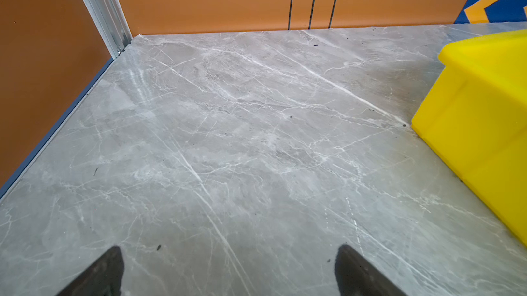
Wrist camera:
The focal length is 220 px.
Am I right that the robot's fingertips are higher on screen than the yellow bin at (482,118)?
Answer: No.
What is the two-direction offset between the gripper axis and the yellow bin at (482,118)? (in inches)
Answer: 7.0 in right, 1.1 in up.
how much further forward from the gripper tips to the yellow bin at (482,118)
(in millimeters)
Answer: 79 mm.
